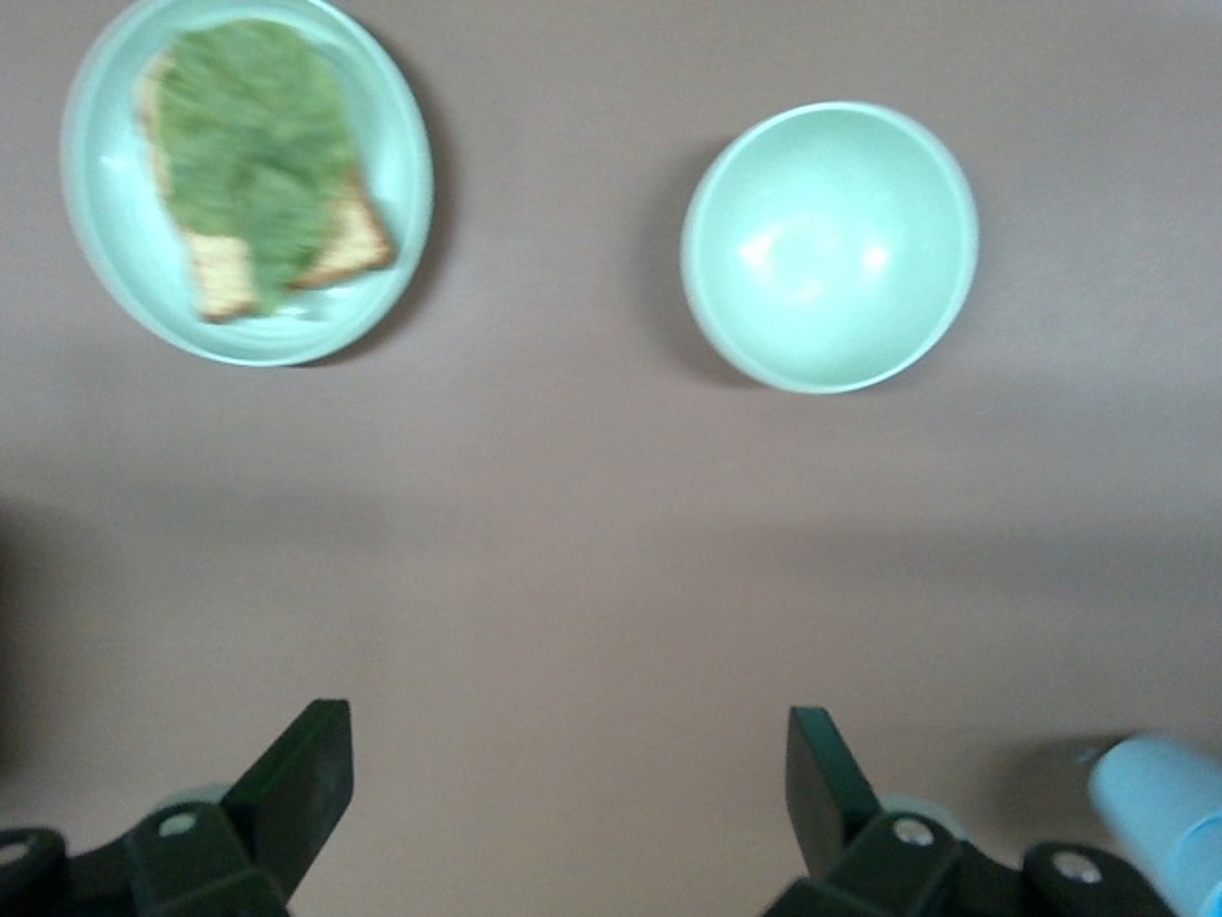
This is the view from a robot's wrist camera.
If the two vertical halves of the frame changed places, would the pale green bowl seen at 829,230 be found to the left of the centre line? yes
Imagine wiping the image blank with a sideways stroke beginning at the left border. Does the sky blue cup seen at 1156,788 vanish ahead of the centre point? no
